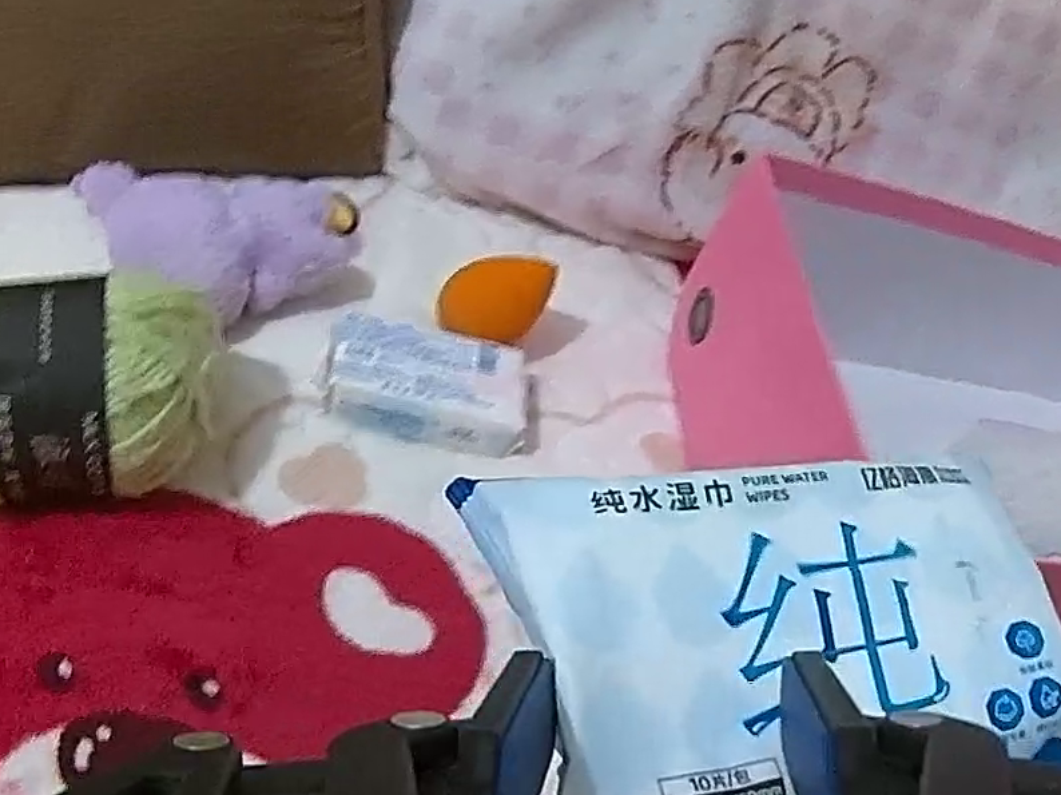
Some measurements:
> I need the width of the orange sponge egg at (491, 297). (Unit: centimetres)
4.4 cm
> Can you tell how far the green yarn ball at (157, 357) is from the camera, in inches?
11.8 in
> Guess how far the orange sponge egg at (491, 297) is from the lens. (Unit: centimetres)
41.9 cm
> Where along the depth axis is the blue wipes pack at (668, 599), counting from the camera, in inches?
6.2 in
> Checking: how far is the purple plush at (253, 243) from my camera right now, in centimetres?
38.4 cm
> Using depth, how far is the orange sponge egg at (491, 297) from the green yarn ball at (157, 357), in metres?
0.156 m
